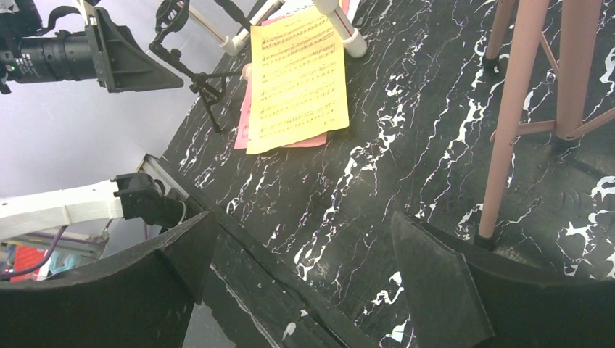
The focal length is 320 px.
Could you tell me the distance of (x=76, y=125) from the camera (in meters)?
0.769

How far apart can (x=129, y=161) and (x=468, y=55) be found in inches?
34.13

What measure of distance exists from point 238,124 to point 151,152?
1.191 ft

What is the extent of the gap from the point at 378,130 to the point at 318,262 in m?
0.218

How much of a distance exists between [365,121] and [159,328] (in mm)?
452

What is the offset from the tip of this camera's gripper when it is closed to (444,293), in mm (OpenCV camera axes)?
(42, 15, -57)

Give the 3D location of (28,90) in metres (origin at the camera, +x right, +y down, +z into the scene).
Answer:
(-0.618, -0.191, 0.688)

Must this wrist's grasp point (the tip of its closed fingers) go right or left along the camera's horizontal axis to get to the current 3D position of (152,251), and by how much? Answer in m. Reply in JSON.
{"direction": "left", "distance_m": 0.044}

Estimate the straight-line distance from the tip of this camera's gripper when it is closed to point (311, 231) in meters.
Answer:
0.338

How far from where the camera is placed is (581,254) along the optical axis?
0.294 m

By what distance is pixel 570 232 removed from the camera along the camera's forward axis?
0.997 ft

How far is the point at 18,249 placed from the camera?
1.091 metres

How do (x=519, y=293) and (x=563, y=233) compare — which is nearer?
(x=519, y=293)

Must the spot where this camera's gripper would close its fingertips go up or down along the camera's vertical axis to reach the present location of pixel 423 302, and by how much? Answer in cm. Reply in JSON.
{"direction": "down", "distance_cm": 2.5}

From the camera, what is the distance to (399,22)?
53.9 centimetres

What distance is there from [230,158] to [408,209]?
40.6 cm

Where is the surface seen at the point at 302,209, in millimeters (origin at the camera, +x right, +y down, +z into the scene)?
(-8, 52, 507)

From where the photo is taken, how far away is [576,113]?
28.1 cm

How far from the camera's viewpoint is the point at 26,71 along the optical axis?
405 millimetres

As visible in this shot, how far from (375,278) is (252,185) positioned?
30.1 centimetres

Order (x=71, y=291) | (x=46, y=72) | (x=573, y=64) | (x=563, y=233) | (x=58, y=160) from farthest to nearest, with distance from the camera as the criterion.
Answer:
(x=58, y=160) > (x=46, y=72) > (x=563, y=233) > (x=573, y=64) > (x=71, y=291)

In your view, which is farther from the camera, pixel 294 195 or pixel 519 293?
pixel 294 195

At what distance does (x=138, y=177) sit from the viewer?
0.607m

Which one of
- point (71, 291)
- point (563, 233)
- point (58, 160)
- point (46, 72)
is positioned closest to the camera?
point (71, 291)

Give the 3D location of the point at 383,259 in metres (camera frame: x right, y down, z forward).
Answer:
(0.096, 0.106, 0.401)

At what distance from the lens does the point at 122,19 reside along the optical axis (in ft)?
2.454

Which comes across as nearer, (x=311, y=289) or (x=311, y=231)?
(x=311, y=289)
